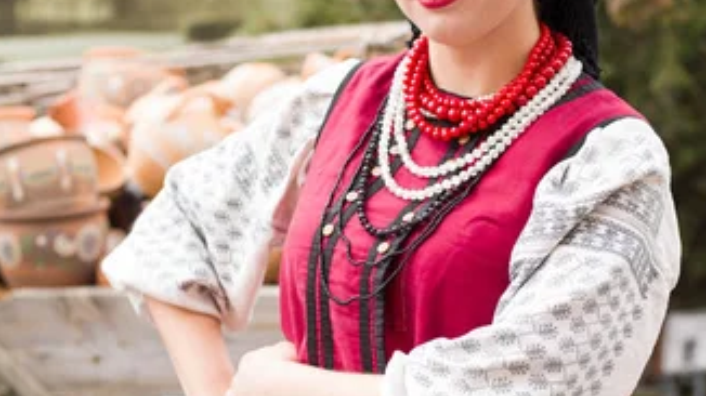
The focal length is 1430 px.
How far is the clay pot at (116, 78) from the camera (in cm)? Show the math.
Opposite edges: (78, 75), (166, 75)
Real size ≈ 23.7 cm
Size in the image = 166 - 78 = 88 px
Distance from the camera = focal length · real size / size in the image = 1430 · 23.7 / 88 = 385.1 cm
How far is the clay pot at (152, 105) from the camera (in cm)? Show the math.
Opposite edges: (126, 126), (187, 79)
Real size ≈ 19.4 cm
Size in the image = √((187 - 126)² + (126 - 79)²) = 77 px
Distance from the camera = focal length · real size / size in the image = 1430 · 19.4 / 77 = 360.3 cm
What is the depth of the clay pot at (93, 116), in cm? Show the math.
Opposite edges: (49, 106), (127, 138)
Real size ≈ 21.6 cm
Size in the image = √((127 - 49)² + (138 - 106)²) = 84 px
Distance from the camera = focal length · real size / size in the image = 1430 · 21.6 / 84 = 367.7 cm
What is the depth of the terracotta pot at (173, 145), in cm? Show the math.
Opposite edges: (128, 179), (225, 100)
Real size ≈ 28.8 cm
Size in the image = √((225 - 128)² + (179 - 100)²) = 125 px
Distance from the camera = focal length · real size / size in the image = 1430 · 28.8 / 125 = 329.5 cm
